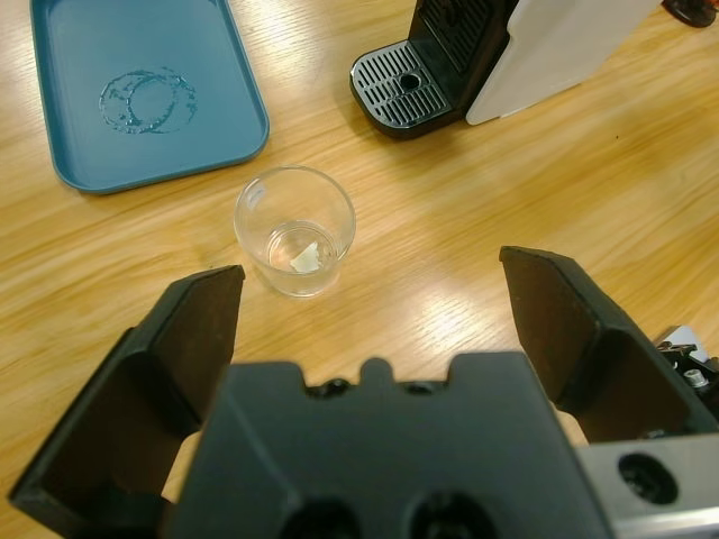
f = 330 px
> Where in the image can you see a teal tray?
(146, 91)
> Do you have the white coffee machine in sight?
Yes
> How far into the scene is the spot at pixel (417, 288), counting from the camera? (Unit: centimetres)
About 29.2 centimeters
